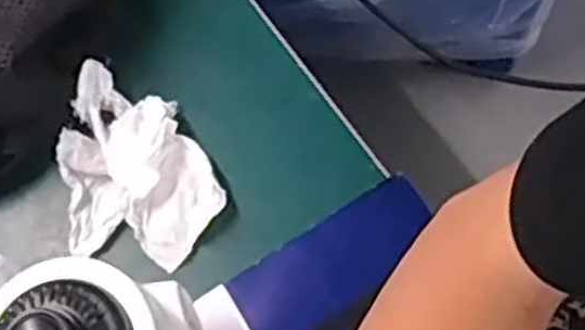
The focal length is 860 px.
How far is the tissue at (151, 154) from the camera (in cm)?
45.1
